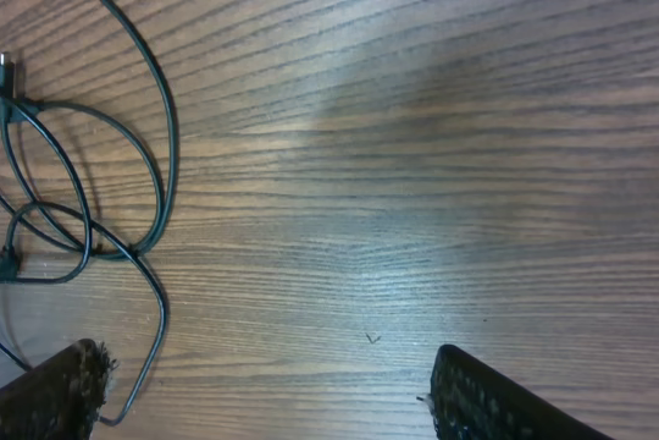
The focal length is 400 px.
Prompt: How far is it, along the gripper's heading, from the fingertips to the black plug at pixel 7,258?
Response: 211 mm.

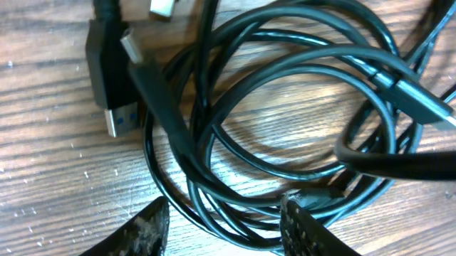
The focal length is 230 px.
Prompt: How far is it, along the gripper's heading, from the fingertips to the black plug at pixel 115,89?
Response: 7 mm.

